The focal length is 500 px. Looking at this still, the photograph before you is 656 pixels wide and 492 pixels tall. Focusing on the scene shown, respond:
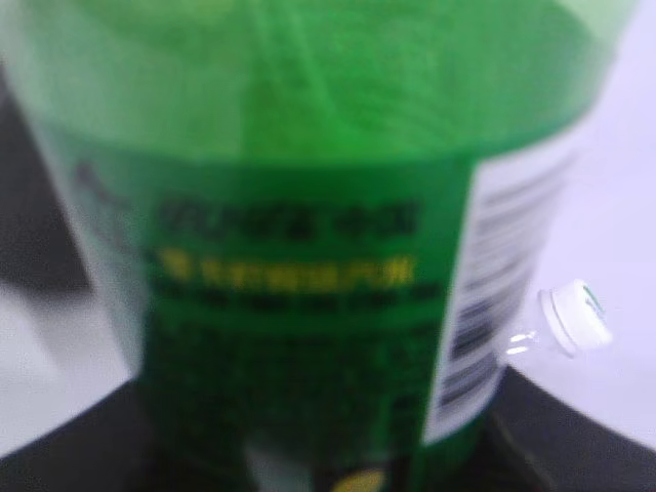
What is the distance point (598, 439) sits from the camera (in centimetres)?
6.4

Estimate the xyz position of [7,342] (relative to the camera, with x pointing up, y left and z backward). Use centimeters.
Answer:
(-4.1, 11.4, -17.9)

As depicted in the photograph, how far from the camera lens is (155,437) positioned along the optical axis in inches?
2.62

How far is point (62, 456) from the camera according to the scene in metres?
0.06

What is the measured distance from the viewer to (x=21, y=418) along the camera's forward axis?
173mm

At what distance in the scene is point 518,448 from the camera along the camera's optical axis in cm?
6.3

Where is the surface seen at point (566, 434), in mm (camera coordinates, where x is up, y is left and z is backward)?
(-27, -31, -67)

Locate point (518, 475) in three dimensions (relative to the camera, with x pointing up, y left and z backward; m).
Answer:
(-0.028, -0.021, -0.057)

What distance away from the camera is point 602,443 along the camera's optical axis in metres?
0.06

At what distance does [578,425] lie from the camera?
68mm

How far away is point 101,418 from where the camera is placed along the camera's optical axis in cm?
7.1

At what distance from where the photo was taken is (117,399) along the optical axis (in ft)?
0.25
